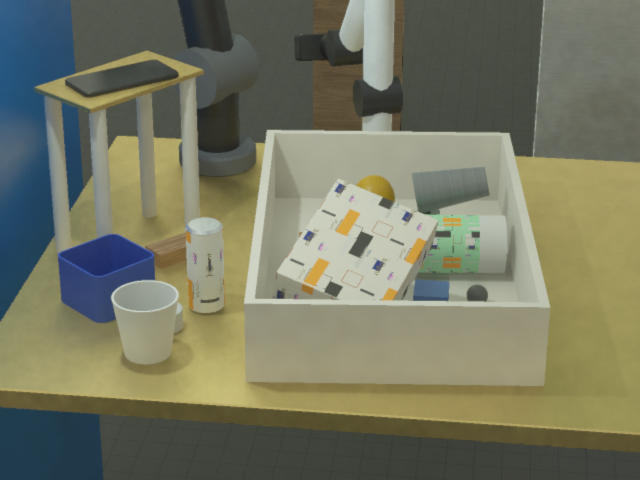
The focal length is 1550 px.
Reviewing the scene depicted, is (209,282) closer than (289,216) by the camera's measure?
Yes

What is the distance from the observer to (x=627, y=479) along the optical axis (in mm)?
3254

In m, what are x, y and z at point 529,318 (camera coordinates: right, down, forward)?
(0.274, 0.103, 2.037)

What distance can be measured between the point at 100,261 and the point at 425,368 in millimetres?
550

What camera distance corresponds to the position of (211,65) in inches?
102.51

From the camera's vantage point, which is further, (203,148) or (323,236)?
(203,148)

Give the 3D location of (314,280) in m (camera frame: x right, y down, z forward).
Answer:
(-0.007, 0.055, 2.097)

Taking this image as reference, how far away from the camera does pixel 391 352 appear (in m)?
2.06

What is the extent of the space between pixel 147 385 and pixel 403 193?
699 millimetres

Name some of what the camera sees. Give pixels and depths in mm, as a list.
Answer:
- box [356,249]: 2144 mm
- phone [121,78]: 2323 mm

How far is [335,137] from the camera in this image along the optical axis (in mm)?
2563

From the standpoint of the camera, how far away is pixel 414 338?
2054mm

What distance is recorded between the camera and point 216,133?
268.6 centimetres

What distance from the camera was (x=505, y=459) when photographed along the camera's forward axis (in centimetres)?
331.8

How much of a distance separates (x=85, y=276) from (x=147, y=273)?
9.4 centimetres

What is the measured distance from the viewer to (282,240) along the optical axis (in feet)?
8.10

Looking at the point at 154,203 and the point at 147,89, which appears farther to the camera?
the point at 154,203

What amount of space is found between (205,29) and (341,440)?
1125mm
